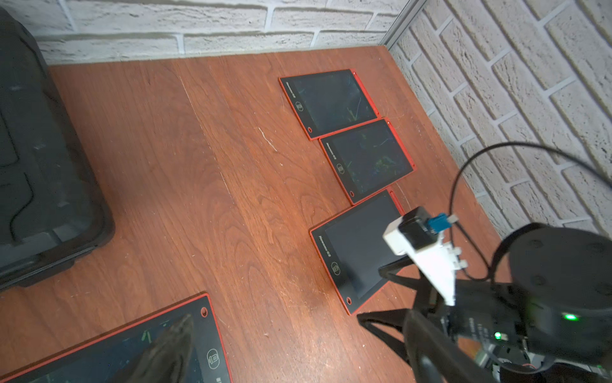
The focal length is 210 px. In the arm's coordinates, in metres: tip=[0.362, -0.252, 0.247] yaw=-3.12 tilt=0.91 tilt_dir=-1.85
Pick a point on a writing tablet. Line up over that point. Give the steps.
Writing tablet: at (357, 245)
Where the gripper would land: (242, 299)
Error right in the image ≈ 0.193 m
Error up in the image ≈ 0.080 m
Image right, in the arm's axes = (cos(yaw), sin(yaw)) = (cos(-3.12), sin(-3.12)) = (-1.000, -0.022)
Image up, in the arm's axes = (-sin(yaw), cos(yaw)) = (0.022, -1.000)
Move = error right × image right + error up × image up = 0.193 × (-1.000, -0.022) + 0.080 × (0.022, -1.000) = (-0.191, -0.084) m
Target = tip + move = (0.362, -0.252) + (-0.191, -0.084) = (0.171, -0.336) m
Distance to move = √((-0.191)² + (-0.084)²) = 0.209 m
Already lined up (within 0.02 m)? 0.209 ≥ 0.02, so no
